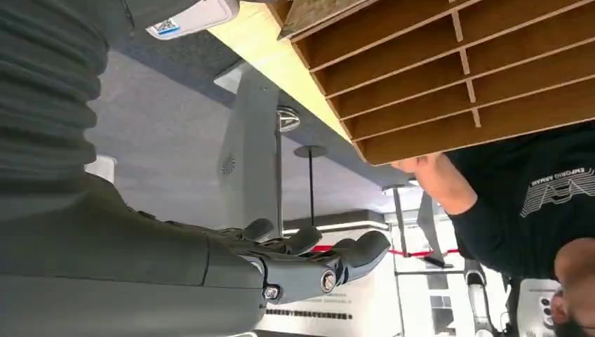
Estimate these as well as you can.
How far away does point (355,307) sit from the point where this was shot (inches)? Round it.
190 in
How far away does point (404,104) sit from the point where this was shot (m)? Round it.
0.25 m
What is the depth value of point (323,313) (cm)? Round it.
481 cm
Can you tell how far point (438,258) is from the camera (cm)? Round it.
319 cm
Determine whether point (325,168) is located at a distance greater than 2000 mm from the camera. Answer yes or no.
Yes
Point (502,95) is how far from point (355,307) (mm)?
5198 mm
